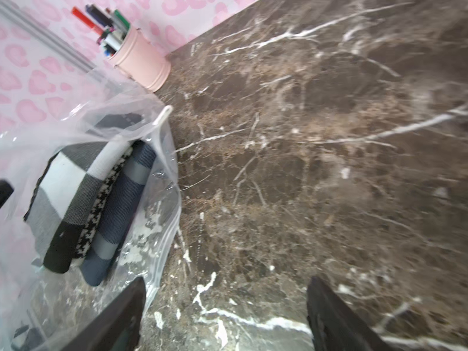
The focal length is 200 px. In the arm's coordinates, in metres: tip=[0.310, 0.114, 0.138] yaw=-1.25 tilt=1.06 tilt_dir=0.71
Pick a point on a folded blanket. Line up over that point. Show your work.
Folded blanket: at (91, 194)
Going straight down, the gripper lands at: (300, 287)
Error right in the image ≈ -0.289 m
Error up in the image ≈ 0.121 m
Image right, in the arm's axes = (cos(yaw), sin(yaw)) = (cos(-1.25), sin(-1.25)) = (0.315, -0.949)
Image up, in the arm's axes = (-sin(yaw), cos(yaw)) = (0.949, 0.315)
Move = error right · image right + error up · image up = -0.289 · (0.315, -0.949) + 0.121 · (0.949, 0.315) = (0.024, 0.312) m
Target = tip + move = (0.310, 0.114) + (0.024, 0.312) = (0.334, 0.426) m
Length of the move = √(0.024² + 0.312²) = 0.313 m
Lined up to begin with (within 0.02 m)? 0.313 ≥ 0.02, so no
